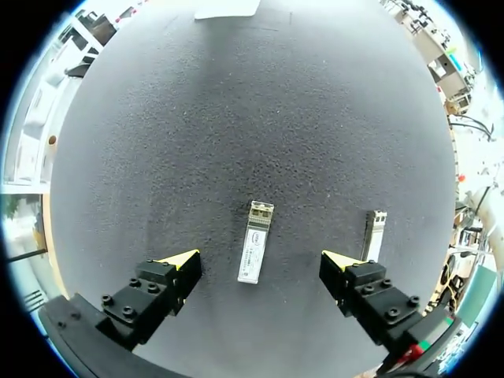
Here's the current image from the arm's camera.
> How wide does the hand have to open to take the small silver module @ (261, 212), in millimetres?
Maybe 13 mm.
